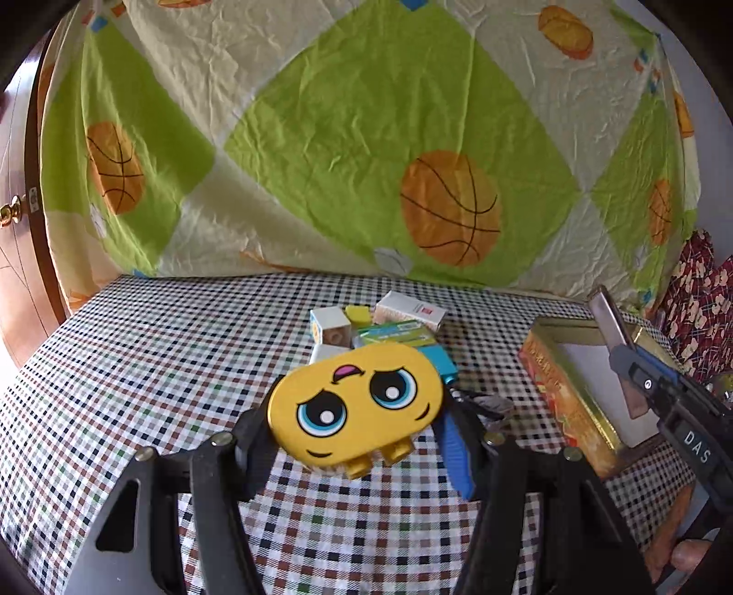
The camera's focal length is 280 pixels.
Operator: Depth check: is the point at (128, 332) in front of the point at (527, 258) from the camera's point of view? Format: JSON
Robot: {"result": true}
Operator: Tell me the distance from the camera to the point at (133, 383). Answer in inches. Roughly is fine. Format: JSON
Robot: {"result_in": 8}
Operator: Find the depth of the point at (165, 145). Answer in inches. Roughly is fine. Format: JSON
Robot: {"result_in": 11}
